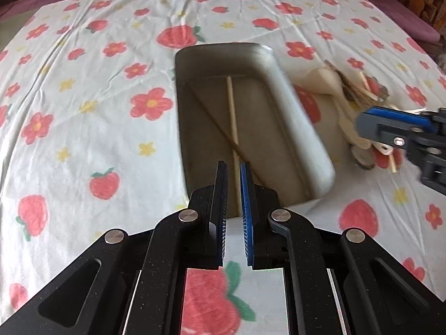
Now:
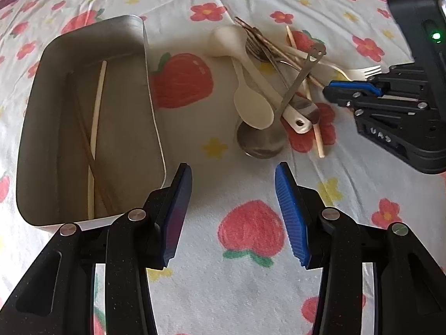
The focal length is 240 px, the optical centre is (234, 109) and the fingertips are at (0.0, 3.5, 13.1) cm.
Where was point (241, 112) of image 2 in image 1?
[352, 137]
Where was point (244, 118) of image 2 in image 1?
[354, 141]
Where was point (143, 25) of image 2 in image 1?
[270, 56]
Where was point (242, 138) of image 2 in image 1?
[351, 155]
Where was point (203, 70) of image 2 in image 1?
[310, 101]
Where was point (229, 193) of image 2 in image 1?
[343, 193]
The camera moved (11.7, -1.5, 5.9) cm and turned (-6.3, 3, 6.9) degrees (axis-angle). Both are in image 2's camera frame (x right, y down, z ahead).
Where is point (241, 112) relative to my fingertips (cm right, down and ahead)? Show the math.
Same point in image 1: (352, 137)
Lens distortion: too large to triangulate
Depth by eye ≈ 21.0 cm
Right of the camera = (x - centre x) × depth / focal length = (241 - 234) × 21.0 / 240 = 0.6 cm
Down from the camera = (y - centre y) × depth / focal length = (112 - 109) × 21.0 / 240 = 0.3 cm
From the fingertips = (right, down, depth) - fingertips = (0.6, 0.3, 21.0) - (0.0, 3.5, 13.1) = (0.6, -3.2, 7.9) cm
Between the fingers? no
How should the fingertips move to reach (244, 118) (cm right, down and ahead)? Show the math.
Same point in image 1: (354, 141)
Lens distortion: too large to triangulate
Depth by eye ≈ 20.2 cm
Right of the camera = (x - centre x) × depth / focal length = (244 - 234) × 20.2 / 240 = 0.8 cm
Down from the camera = (y - centre y) × depth / focal length = (118 - 109) × 20.2 / 240 = 0.8 cm
From the fingertips = (right, down, depth) - fingertips = (0.8, 0.8, 20.2) - (0.0, 3.5, 13.1) = (0.8, -2.7, 7.1) cm
Between the fingers? no
